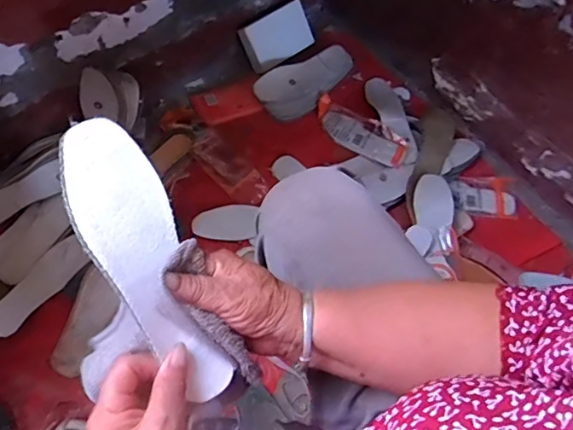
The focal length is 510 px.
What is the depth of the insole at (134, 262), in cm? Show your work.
Edge pixels: (83, 121), (203, 402)
Real size: about 22.4 cm
Size in the image = sqrt((203 - 83)^2 + (402 - 121)^2) = 306 px
Distance = focal length * real size / size in the image = 510 * 22.4 / 306 = 37.3 cm
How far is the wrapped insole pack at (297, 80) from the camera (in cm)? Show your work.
Edge pixels: (263, 105), (352, 60)
Real size: about 21.6 cm
Size in the image = sqrt((352 - 263)^2 + (105 - 60)^2) = 100 px
Distance = focal length * real size / size in the image = 510 * 21.6 / 100 = 110.2 cm
